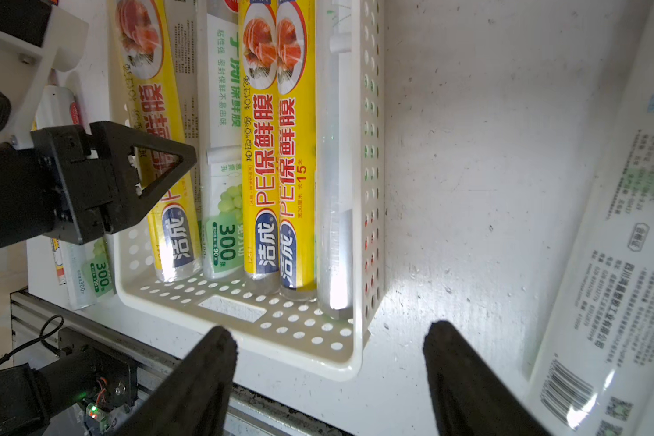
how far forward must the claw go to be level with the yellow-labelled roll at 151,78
About 194mm along the axis.
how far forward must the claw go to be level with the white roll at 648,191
About 66mm along the axis.
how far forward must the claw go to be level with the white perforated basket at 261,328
About 91mm along the axis.
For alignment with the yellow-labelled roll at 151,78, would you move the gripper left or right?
left
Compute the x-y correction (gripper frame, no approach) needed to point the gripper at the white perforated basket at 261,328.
Move 46mm to the left and 109mm down.
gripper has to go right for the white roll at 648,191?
Yes.
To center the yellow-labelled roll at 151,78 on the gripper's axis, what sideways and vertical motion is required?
The gripper should go 144mm to the left and 48mm up.
